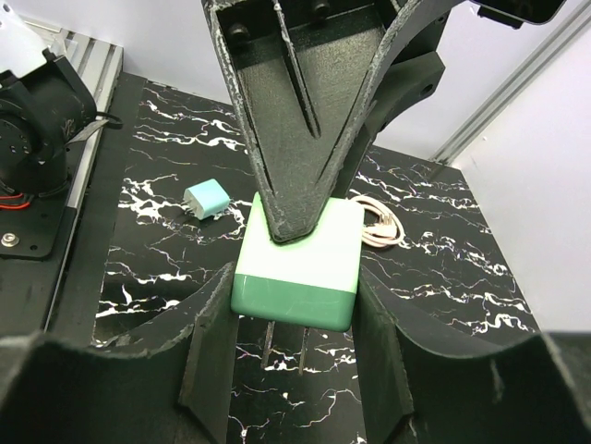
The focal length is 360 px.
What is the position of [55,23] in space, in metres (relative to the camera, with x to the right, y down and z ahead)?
(-0.380, -0.316, 0.560)

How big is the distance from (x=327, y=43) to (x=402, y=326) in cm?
9.9

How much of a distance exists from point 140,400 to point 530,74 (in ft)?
2.823

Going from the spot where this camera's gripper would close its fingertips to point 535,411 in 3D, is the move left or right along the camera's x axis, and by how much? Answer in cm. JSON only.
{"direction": "right", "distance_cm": 2.5}

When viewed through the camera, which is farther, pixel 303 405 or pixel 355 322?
pixel 303 405

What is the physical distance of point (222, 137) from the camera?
1.890ft

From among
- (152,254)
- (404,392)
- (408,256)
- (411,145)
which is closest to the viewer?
(404,392)

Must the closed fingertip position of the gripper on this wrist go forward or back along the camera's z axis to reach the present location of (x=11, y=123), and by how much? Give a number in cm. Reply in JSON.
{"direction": "forward", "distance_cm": 14.3}

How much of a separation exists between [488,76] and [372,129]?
700 mm

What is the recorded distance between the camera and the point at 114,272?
387 mm

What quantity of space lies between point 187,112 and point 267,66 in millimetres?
497

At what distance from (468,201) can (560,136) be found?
206mm

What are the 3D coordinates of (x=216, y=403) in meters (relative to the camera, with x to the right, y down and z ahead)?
(-0.023, 0.050, 0.102)

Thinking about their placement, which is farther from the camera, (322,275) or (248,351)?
(248,351)

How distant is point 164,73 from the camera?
2.116 ft

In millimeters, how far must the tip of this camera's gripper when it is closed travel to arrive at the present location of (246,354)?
281

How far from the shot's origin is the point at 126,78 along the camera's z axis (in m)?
0.586

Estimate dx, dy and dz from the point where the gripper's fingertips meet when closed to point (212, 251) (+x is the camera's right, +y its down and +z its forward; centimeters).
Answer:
(-10.6, 1.2, 30.4)

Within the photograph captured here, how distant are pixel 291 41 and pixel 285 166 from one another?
0.043 m

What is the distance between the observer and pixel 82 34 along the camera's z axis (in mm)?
577

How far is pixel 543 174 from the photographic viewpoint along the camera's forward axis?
0.671 metres

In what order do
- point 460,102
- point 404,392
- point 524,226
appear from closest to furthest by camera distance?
1. point 404,392
2. point 524,226
3. point 460,102

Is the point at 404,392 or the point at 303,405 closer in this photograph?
the point at 404,392

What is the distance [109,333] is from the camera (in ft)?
1.155

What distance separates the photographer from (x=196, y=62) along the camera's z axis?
24.95 inches

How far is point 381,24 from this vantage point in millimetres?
128

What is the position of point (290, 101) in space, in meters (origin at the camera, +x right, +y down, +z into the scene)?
(-0.003, -0.043, 0.124)
